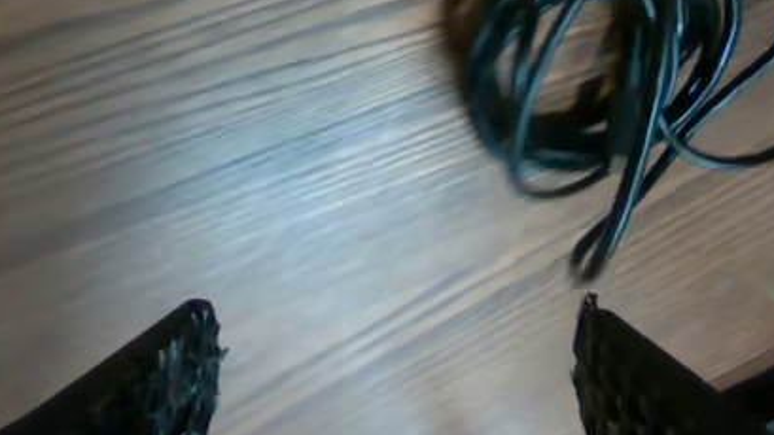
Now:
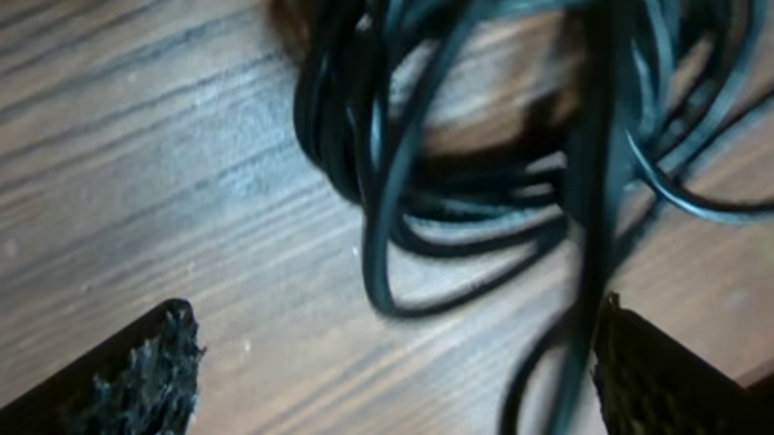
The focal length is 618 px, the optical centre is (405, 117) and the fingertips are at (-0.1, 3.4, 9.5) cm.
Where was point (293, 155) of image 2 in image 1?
[433, 98]
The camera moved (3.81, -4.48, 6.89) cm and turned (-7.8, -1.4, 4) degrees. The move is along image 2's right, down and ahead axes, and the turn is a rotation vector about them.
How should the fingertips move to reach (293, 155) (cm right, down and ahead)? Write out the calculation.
In image 1: (433, 98)
Lens distortion: small
Without the rotation = (433, 98) rotated by (7.8, 1.4, -4) degrees = (444, 10)
Disparity in x = 444 − 293 = 151 px
Pixels from centre = 444 − 405 = 39 px
Depth = (focal length × move right − pixels from centre × move ahead) ÷ disparity = (618 × 3.81 − 39 × 6.89) ÷ 151 = (2354.58 − 268.71) ÷ 151 = 2085.87 ÷ 151 = 13.8 cm
Right of the camera = (x − centre x) × depth ÷ focal length = (293 − 405) × 13.8 ÷ 618 = -2.5 cm
Down from the camera = (y − centre y) × depth ÷ focal length = (155 − 117) × 13.8 ÷ 618 = 0.8 cm
Offset = (right, down, depth) − fingertips = (-2.5, 0.8, 13.8) − (-0.1, 3.4, 9.5) = (-2.4, -2.6, 4.3) cm
Would the fingertips close on that exact spot? no
